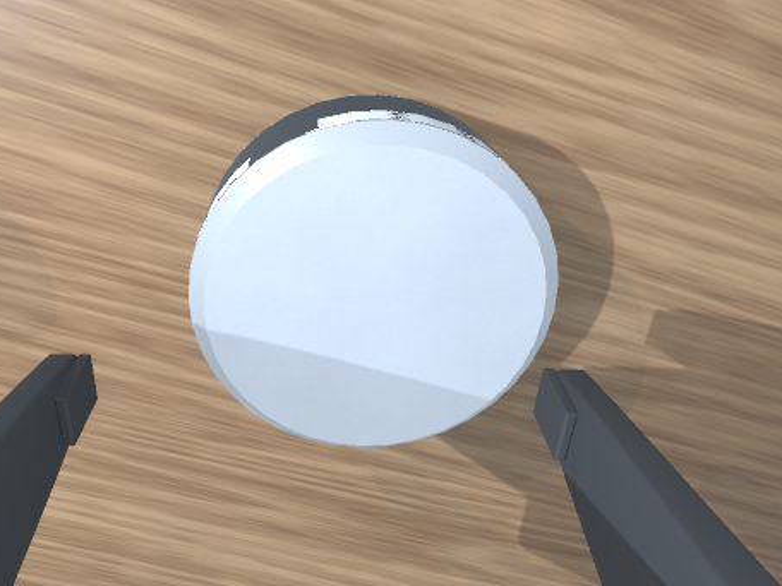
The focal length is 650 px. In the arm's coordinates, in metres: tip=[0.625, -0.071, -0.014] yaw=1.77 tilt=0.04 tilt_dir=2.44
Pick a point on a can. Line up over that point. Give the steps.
Can: at (371, 273)
Spot straight below the gripper: (314, 323)
Gap right in the picture ~ 0.013 m
Gap up in the picture ~ 0.013 m
Picture right, in the arm's axes = (cos(yaw), sin(yaw)) = (cos(1.77), sin(1.77)) = (-0.198, 0.980)
Picture up, in the arm's axes = (-sin(yaw), cos(yaw)) = (-0.980, -0.198)
Move = gap right * picture right + gap up * picture up = 0.013 * (-0.198, 0.980) + 0.013 * (-0.980, -0.198) = (-0.015, 0.010) m
New position = tip + move = (0.625, -0.071) + (-0.015, 0.010) = (0.610, -0.061) m
Length of the move = sqrt((-0.015)**2 + 0.010**2) = 0.018 m
Lined up before the move (within 0.02 m)? 0.018 < 0.02, so yes
